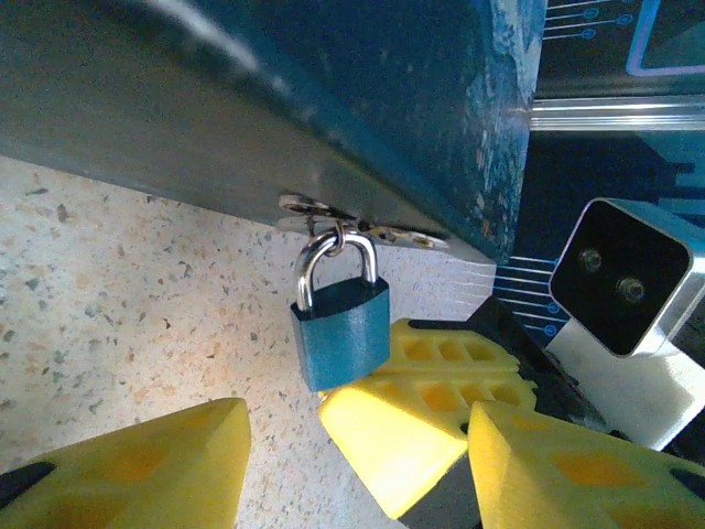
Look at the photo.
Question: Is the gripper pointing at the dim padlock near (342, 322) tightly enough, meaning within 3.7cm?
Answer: Yes

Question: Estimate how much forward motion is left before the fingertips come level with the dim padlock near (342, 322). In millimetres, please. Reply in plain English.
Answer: Moving straight along its axis, the tool tip reaches the level of the dim padlock near (342, 322) after 16mm.

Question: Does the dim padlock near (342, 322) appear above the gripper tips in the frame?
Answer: Yes.

